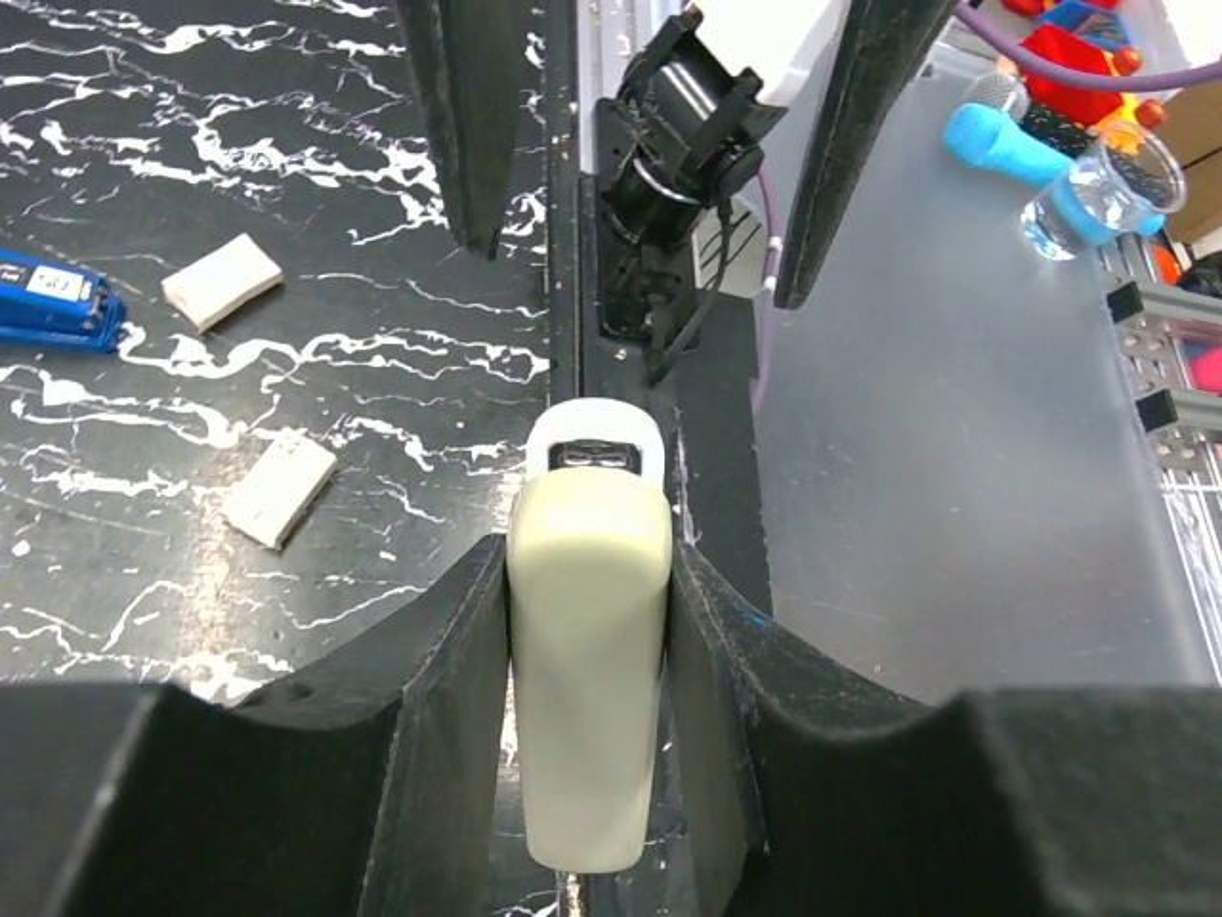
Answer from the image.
Question: How wide do my fingers need to spread to hold the white block seen at (x=226, y=277)?
Answer: The breadth of the white block seen at (x=226, y=277) is about 34 mm.

Question: what depth is the white block seen at (x=226, y=277) at
Answer: The white block seen at (x=226, y=277) lies at roughly 406 mm from the camera.

